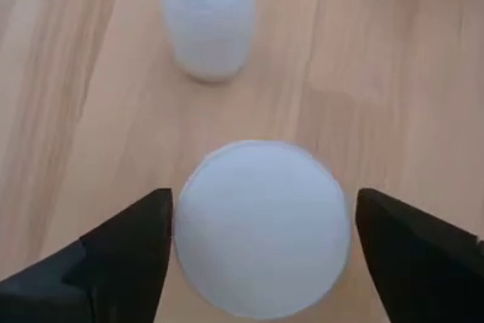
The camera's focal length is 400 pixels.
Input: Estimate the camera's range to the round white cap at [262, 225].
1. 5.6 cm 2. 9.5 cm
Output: 2
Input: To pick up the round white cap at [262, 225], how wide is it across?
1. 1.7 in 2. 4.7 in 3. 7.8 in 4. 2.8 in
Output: 1
